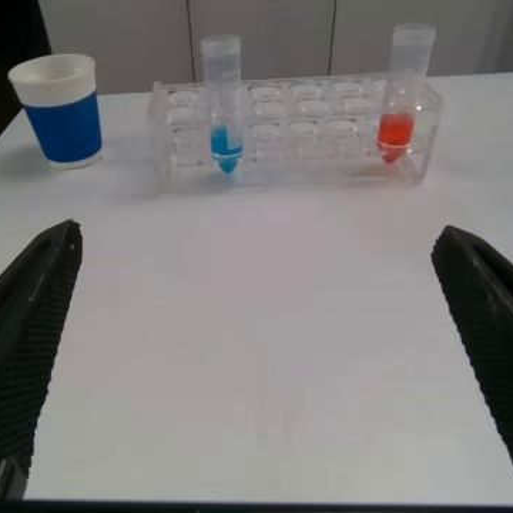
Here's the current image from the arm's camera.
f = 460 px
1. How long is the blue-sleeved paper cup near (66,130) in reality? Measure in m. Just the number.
0.11
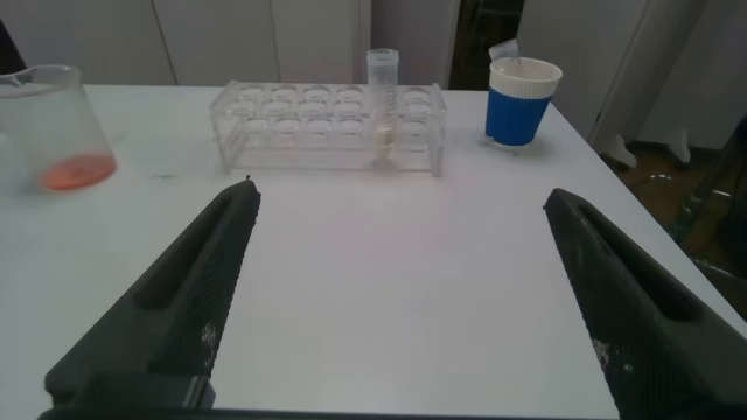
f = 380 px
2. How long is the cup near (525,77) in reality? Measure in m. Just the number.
0.10
